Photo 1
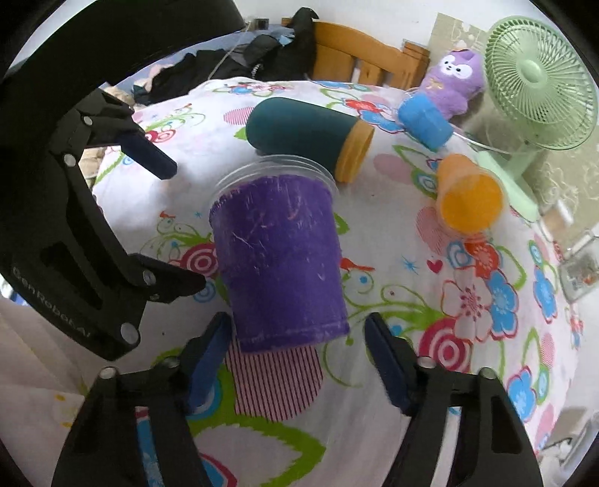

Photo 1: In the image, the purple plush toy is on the right.
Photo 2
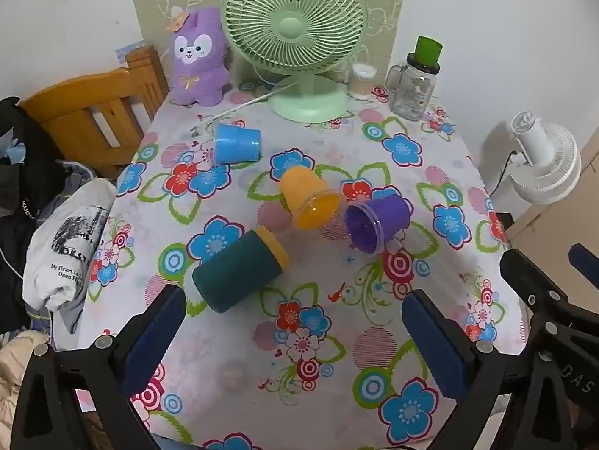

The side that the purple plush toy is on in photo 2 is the left.
